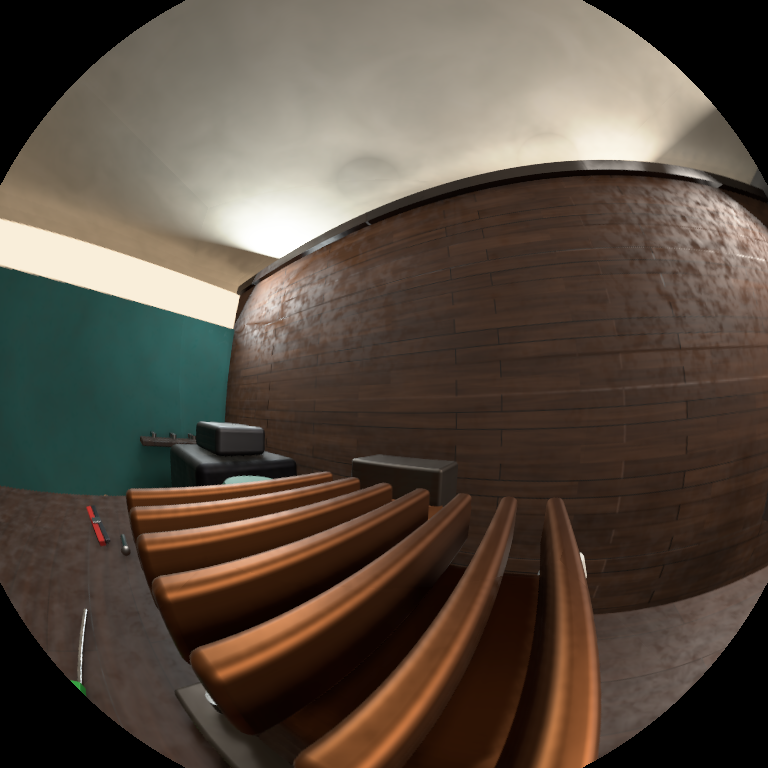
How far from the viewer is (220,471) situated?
605 millimetres

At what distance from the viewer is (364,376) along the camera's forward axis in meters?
1.16

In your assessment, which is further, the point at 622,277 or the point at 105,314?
the point at 105,314

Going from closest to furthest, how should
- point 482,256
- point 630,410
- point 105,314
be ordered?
1. point 630,410
2. point 482,256
3. point 105,314

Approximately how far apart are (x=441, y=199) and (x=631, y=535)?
164.9 cm

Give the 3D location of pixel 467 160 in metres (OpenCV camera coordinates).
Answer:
(0.427, -1.142, 0.936)

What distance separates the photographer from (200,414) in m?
1.71

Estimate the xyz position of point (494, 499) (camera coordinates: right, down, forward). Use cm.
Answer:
(38.6, 40.4, 79.3)

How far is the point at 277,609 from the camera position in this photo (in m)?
0.08

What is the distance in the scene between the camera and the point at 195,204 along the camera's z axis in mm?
1087

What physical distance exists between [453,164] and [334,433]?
1516mm

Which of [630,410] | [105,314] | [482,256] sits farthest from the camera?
[105,314]

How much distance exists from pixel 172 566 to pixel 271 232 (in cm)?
200.6

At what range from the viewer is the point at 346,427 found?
46.42 inches

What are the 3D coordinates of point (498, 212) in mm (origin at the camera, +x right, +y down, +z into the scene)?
(506, -758, 901)

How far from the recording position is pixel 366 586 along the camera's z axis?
8.2 cm

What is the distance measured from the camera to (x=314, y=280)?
147.0 centimetres

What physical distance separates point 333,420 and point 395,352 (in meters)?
0.45

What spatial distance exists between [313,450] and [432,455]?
0.64m

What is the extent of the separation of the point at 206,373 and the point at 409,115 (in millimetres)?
2187

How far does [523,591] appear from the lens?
0.13 meters

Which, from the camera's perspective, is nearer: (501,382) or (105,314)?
(501,382)
